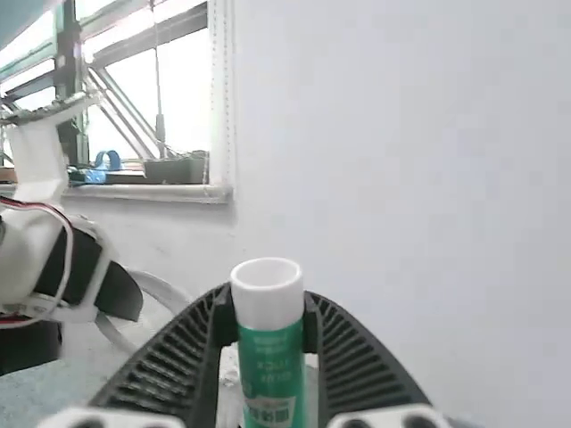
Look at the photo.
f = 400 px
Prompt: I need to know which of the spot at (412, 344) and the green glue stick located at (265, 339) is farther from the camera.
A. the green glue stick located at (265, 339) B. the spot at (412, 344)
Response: B. the spot at (412, 344)

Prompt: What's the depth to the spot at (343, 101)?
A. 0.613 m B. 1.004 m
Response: A. 0.613 m

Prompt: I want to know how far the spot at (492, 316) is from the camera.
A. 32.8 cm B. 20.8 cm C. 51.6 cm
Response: C. 51.6 cm

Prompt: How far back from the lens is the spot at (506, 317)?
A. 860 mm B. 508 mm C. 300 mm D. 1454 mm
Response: B. 508 mm

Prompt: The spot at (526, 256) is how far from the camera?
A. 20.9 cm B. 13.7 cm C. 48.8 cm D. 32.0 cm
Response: C. 48.8 cm

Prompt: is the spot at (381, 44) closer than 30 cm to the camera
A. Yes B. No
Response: B. No

